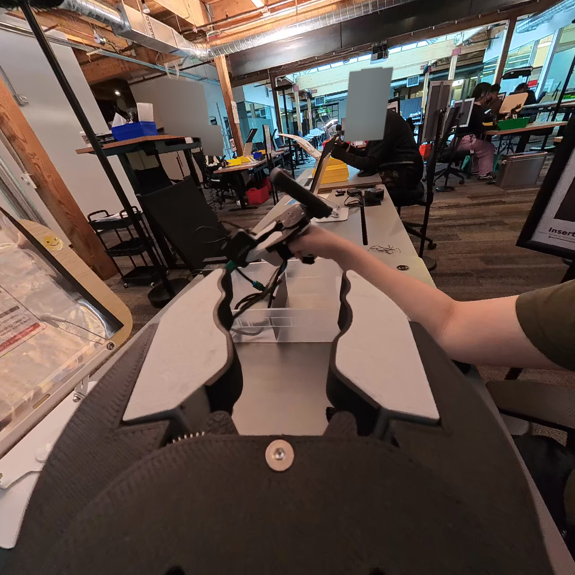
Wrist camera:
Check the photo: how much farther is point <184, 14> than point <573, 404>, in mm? 3711 mm
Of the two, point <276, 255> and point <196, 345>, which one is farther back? point <276, 255>
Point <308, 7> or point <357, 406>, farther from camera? point <308, 7>
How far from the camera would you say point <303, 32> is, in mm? 4494 mm
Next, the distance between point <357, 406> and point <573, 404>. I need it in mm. 650 mm
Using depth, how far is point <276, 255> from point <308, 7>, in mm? 6318 mm
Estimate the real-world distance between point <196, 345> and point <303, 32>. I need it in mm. 6512 mm
